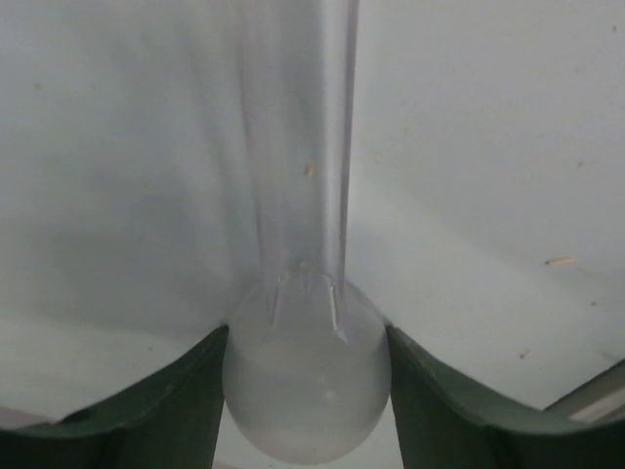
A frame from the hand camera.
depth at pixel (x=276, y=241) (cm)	12
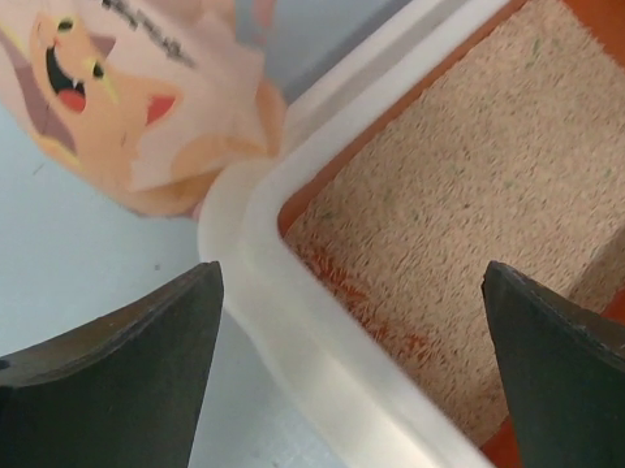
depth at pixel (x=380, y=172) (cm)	37
